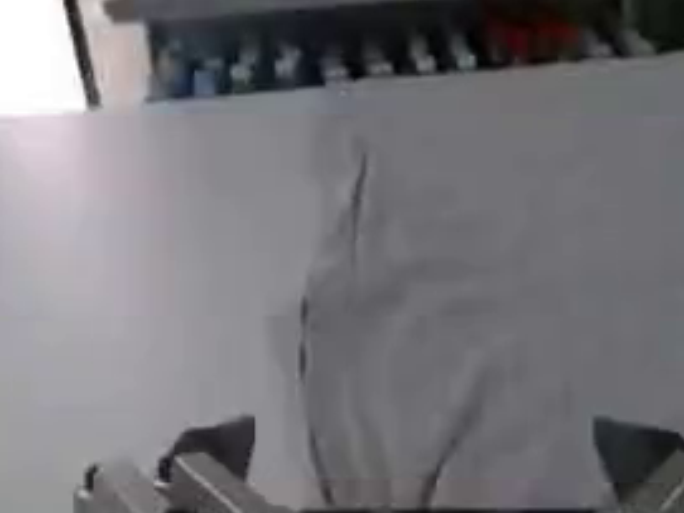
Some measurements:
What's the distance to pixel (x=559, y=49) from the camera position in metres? 1.31 m
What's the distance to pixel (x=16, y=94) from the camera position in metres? 2.01 m
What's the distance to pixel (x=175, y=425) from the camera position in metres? 0.28 m
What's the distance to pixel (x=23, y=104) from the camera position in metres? 2.02 m
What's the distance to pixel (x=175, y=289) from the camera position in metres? 0.35 m
